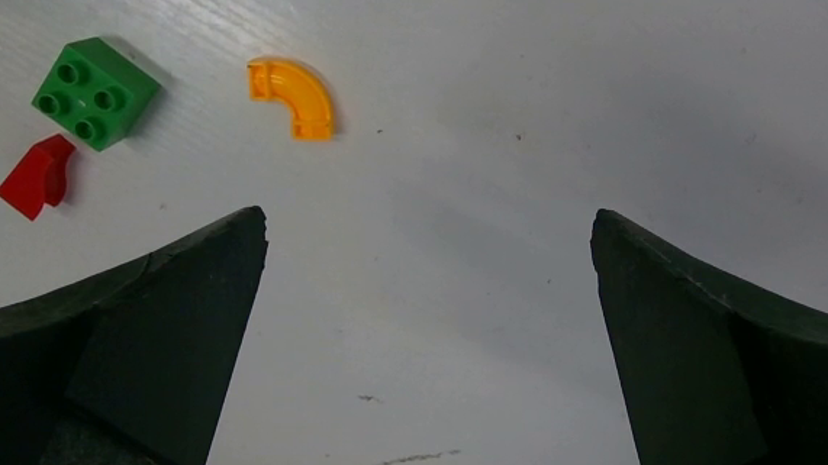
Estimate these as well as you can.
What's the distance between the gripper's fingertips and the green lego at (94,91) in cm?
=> 15.2
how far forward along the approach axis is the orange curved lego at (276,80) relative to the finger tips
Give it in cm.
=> 8.7
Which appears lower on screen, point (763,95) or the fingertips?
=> the fingertips
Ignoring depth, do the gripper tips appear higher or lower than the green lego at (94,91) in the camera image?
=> lower
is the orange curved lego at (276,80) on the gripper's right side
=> no
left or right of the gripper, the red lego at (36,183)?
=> left
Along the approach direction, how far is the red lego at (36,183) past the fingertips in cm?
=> 5.9
